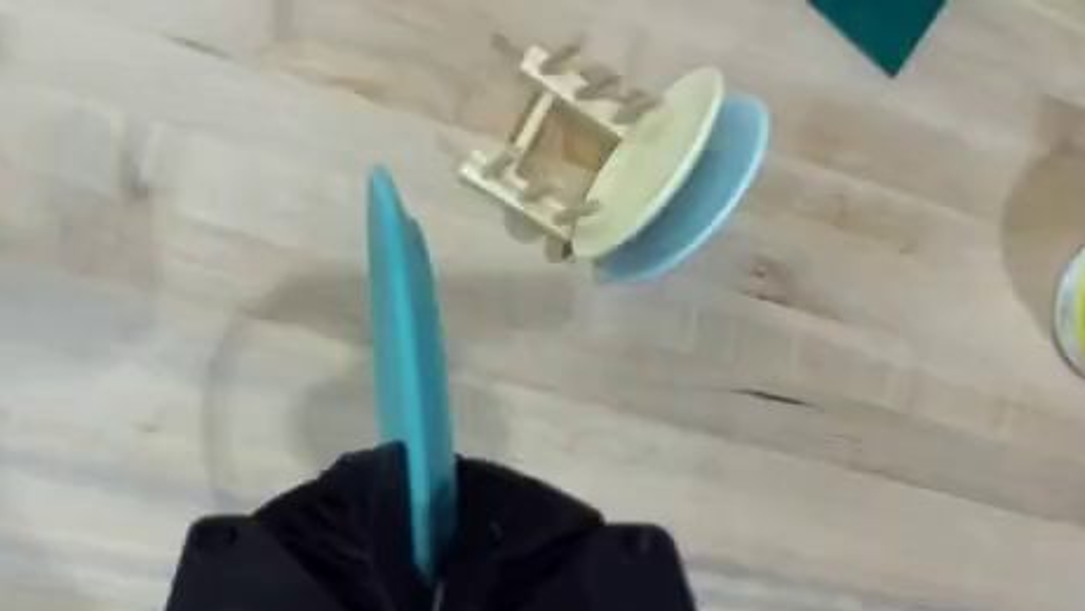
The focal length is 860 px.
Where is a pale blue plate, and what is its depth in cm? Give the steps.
Position in the image: (710, 196)
Opposite edges: (629, 281), (765, 111)
Span in the image = √((765 − 629)² + (281 − 111)²) = 218 px
Actual span ≈ 10.4 cm
Distance from the camera = focal length × actual span ÷ span in the image = 860 × 10.4 ÷ 218 = 41.0 cm
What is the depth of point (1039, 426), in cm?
59.4
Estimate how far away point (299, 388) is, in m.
0.501
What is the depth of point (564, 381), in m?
0.529
